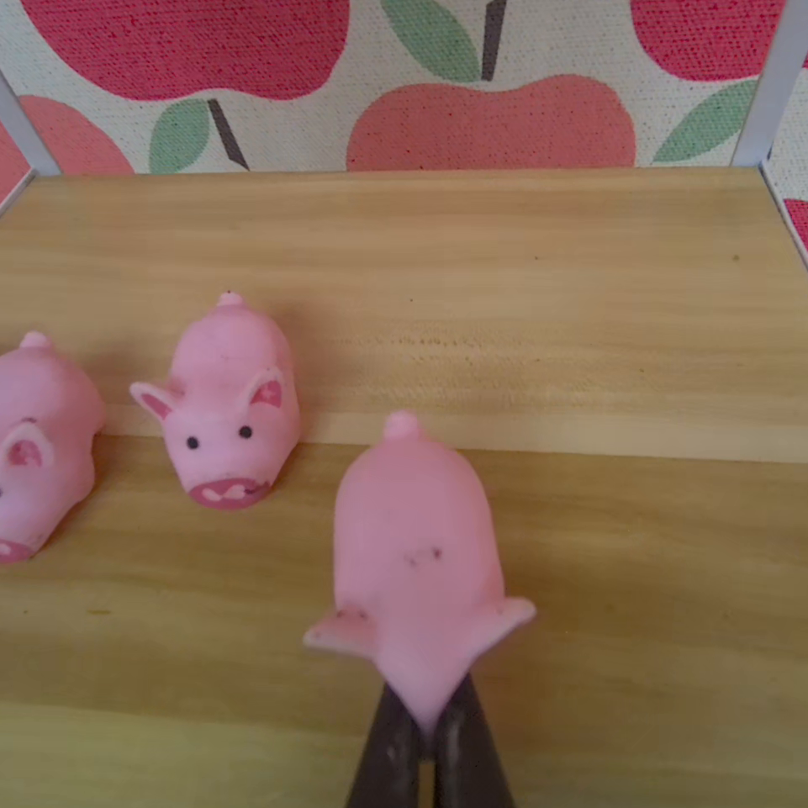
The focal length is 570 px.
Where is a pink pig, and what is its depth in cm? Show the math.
Position in the image: (224, 407)
Edge pixels: (173, 465), (289, 348)
Size in the image = sqrt((289 - 173)**2 + (465 - 348)**2) = 165 px
Actual size ~ 3.7 cm
Distance from the camera = focal length * actual size / size in the image = 570 * 3.7 / 165 = 12.8 cm
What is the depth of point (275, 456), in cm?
13.1
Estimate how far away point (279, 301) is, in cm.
18.1
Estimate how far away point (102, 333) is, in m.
0.177
